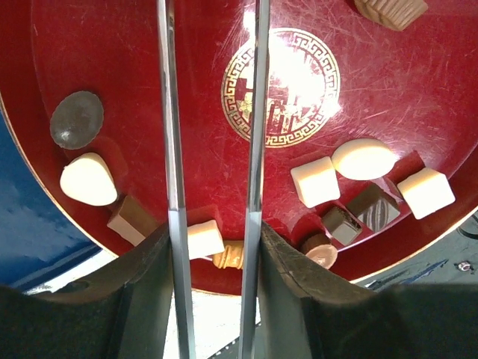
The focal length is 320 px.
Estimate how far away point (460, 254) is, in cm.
26.3
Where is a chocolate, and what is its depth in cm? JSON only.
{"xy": [372, 207], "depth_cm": 21.7}
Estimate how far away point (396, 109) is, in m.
0.197
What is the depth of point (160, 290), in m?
0.097
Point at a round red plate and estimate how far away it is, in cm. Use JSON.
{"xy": [427, 87], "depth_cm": 19.0}
